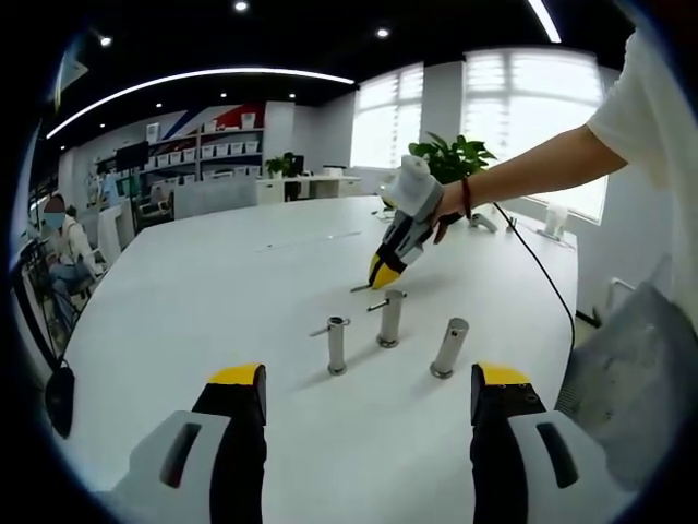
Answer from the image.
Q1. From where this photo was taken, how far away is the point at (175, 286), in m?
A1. It's 0.313 m away.

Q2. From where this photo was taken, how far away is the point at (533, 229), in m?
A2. It's 1.013 m away.

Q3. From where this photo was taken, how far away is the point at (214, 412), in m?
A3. It's 0.058 m away.

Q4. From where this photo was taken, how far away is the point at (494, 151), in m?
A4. It's 1.999 m away.

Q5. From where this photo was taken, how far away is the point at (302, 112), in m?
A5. It's 4.590 m away.

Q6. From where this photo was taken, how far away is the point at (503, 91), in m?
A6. It's 1.645 m away.

